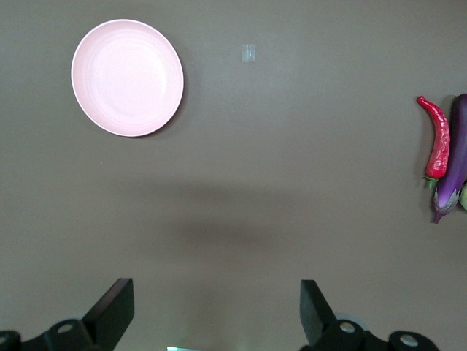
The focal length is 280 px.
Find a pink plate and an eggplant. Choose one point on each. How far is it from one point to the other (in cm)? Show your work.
Pink plate: at (127, 73), depth: about 51.6 cm
Eggplant: at (449, 184), depth: about 53.5 cm
Gap across the image: about 64.1 cm
Depth gap = 53.5 - 51.6 = 1.9 cm
Total distance = sqrt(gap across the image^2 + depth gap^2) = sqrt(64.1^2 + 1.9^2) = 64.1 cm
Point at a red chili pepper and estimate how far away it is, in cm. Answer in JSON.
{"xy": [436, 164], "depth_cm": 53.7}
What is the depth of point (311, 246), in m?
0.59
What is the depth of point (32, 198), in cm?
56.7
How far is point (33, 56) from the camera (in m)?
0.52
